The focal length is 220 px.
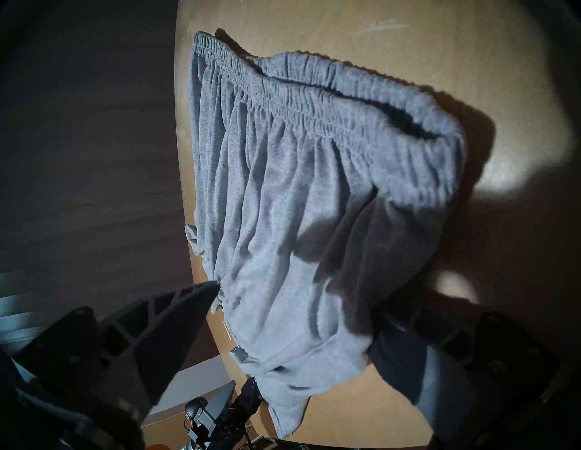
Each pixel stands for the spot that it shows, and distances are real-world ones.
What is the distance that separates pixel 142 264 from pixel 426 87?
5.486 feet

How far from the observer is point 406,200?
2.60 inches

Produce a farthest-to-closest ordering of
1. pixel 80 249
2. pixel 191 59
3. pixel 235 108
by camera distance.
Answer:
1. pixel 80 249
2. pixel 191 59
3. pixel 235 108

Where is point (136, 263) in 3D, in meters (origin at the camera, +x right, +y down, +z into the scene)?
(-0.978, 0.268, 1.340)

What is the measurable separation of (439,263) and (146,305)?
0.352 ft

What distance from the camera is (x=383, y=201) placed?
0.243ft

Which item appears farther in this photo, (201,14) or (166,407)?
(166,407)

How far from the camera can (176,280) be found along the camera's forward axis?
1.642m

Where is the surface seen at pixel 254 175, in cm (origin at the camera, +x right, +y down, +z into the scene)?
(-2.3, -3.3, 15.4)

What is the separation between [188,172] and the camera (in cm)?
43.1

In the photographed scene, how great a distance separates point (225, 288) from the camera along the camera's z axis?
307 millimetres

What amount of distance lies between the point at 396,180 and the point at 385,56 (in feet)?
0.160

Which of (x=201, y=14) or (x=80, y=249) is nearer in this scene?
(x=201, y=14)

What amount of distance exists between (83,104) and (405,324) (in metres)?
1.129

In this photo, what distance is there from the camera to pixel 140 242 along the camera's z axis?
1256 millimetres

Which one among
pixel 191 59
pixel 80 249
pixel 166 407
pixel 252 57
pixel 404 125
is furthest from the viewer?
pixel 166 407

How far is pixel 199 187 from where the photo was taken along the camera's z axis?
32.2 cm

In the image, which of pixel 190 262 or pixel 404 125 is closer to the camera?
pixel 404 125

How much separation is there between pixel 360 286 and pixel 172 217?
1383 millimetres

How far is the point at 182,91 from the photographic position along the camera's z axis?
35.1cm

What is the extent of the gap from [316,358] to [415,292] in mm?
84

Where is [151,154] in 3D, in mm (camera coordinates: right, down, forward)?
(-634, -320, 972)

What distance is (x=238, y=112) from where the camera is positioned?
6.01 inches
